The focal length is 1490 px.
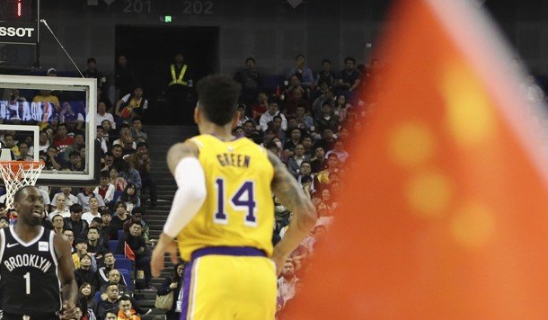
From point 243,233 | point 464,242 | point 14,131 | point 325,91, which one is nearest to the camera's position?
point 464,242

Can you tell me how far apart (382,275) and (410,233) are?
0.11 m

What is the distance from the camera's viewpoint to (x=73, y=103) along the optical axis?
30.9m

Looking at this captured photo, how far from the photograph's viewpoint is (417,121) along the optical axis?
2.22 m

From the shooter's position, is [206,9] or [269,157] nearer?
[269,157]

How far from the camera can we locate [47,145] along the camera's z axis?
26716mm

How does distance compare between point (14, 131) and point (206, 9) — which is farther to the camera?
point (206, 9)

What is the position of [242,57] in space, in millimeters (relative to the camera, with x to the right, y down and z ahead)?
(-780, -2519, 36595)

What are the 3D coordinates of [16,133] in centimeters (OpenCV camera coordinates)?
(-438, -45, 2564)

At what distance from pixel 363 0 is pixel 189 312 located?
30562 mm

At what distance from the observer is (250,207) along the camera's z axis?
22.4 ft

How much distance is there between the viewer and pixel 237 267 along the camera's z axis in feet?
22.2

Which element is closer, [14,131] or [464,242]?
[464,242]

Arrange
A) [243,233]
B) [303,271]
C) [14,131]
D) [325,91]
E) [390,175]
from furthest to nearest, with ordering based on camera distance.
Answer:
[325,91], [14,131], [243,233], [303,271], [390,175]

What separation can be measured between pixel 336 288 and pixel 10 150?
20.5m

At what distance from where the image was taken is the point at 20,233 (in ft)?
32.5

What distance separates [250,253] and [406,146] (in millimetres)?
4616

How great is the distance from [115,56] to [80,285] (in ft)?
49.5

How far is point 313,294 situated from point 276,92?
101ft

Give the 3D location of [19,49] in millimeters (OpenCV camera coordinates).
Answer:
(-4258, -1844, 25145)

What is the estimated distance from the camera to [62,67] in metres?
36.1

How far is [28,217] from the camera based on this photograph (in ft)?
32.2

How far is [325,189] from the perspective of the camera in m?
25.5
